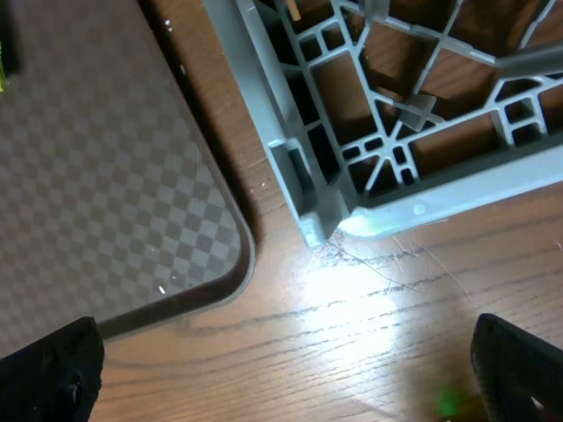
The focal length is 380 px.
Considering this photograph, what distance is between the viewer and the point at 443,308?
25.7cm

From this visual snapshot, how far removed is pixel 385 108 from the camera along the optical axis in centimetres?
22.0

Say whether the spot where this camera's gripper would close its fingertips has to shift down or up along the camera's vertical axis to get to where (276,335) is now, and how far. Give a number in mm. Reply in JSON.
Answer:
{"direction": "down", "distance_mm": 61}

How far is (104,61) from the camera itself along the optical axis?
10.06 inches

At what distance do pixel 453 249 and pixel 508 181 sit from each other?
6.2 centimetres

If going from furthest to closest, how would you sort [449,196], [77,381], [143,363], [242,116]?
[143,363] > [242,116] > [449,196] > [77,381]

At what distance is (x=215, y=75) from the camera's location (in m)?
0.244

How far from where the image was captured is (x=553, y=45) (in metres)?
0.192

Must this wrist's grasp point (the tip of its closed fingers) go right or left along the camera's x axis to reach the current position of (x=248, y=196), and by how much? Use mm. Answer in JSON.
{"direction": "left", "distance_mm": 22}

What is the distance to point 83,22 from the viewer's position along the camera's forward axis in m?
0.251

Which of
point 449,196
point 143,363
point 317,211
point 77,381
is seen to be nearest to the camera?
point 77,381

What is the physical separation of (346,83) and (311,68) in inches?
0.91

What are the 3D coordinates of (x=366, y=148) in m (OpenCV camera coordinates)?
(0.050, -0.037, 0.222)

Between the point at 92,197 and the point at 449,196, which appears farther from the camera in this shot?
the point at 92,197

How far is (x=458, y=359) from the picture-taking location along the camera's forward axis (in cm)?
26.6

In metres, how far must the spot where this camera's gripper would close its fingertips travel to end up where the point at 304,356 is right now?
0.212

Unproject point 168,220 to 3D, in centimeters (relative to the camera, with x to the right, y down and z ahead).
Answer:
(-8.4, 0.7, 28.1)

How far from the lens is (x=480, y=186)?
20.1 centimetres

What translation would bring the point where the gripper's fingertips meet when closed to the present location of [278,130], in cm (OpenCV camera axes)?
(0.0, -6.5, 5.0)

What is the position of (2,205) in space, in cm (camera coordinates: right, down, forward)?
(-23.0, -0.4, 31.0)

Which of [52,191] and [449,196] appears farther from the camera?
[52,191]

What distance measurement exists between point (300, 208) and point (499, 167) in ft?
0.378

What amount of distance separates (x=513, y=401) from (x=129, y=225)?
26.7 centimetres

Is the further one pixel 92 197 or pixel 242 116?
pixel 92 197

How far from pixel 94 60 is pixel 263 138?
0.593ft

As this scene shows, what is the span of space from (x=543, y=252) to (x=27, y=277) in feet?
1.295

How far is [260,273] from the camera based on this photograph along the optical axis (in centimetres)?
27.9
